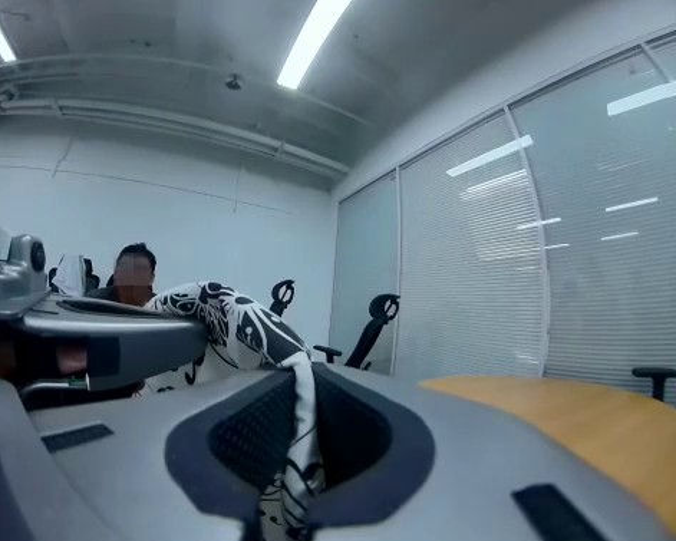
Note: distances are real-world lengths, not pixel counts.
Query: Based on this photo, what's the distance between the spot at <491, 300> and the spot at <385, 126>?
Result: 6.7 ft
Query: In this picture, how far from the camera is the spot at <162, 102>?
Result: 5.7 ft
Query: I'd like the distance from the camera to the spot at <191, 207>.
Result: 6.9 ft
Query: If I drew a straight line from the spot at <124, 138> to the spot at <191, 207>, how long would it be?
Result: 4.5 ft
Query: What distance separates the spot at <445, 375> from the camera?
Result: 4.4 ft
